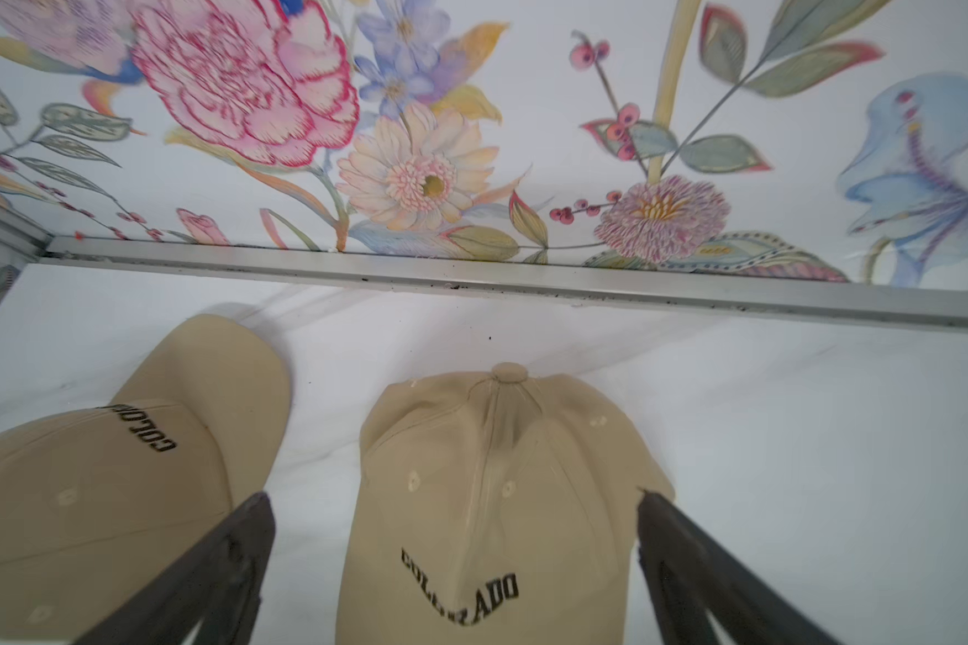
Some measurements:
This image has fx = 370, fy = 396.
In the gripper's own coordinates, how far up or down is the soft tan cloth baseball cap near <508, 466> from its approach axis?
45 mm down
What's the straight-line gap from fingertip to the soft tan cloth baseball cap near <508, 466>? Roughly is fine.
roughly 76 mm
